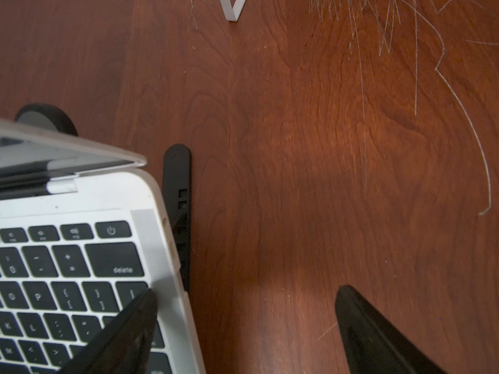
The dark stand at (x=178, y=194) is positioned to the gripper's left.
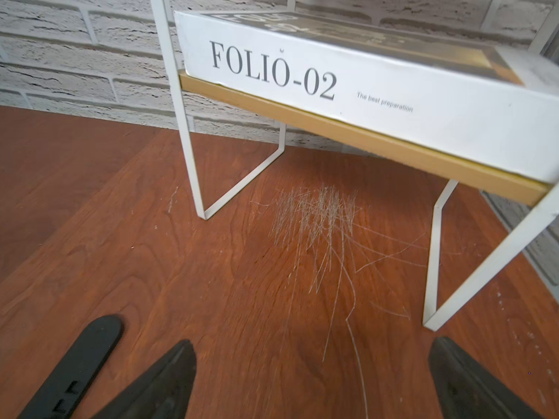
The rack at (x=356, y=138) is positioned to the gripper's right.
